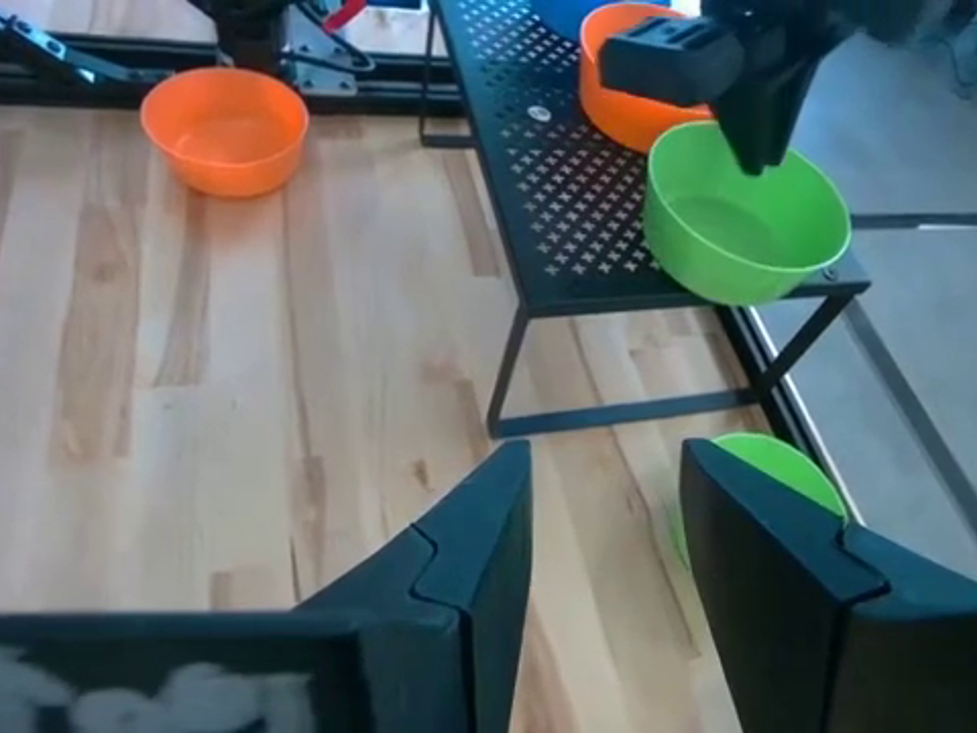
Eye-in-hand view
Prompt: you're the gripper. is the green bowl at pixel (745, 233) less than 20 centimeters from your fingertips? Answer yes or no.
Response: no

